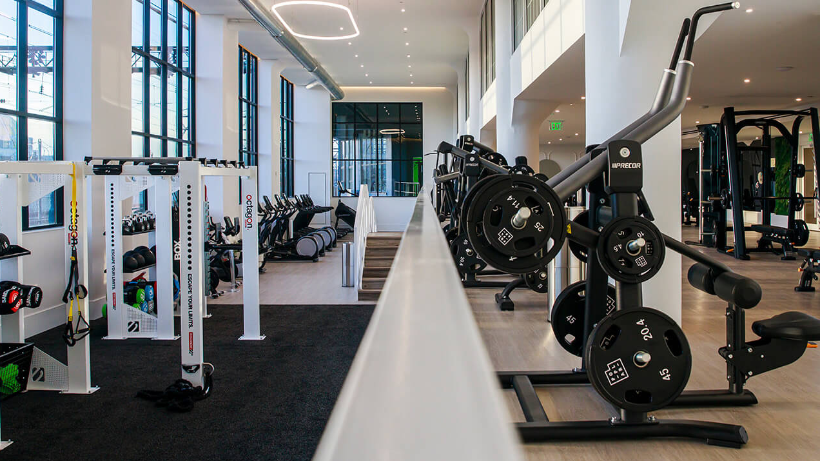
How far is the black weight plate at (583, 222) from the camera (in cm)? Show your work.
Edge pixels: (583, 209), (583, 262)
Actual size ≈ 33.0 cm
Apparent size = 262 − 209 = 53 px
Focal length ≈ 620 px
Distance = focal length × actual size ÷ apparent size = 620 × 33.0 ÷ 53 = 386.0 cm
